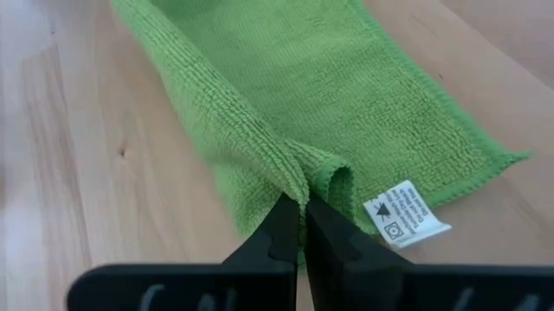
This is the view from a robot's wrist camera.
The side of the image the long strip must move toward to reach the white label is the right.
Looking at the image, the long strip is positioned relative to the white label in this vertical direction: up.
